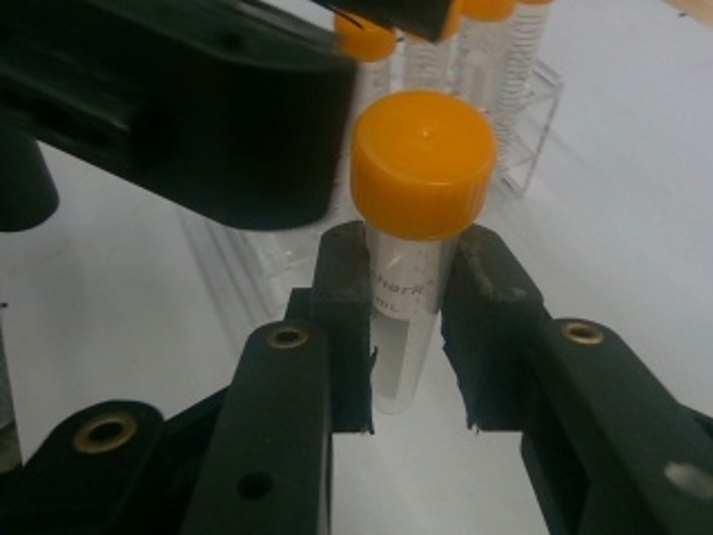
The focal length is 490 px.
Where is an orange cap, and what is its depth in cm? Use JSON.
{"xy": [366, 41], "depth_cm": 15.3}
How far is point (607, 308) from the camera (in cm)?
23.0
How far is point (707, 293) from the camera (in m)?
0.23
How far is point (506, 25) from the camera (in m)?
0.18
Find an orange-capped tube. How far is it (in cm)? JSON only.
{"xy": [442, 170], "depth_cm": 5.8}
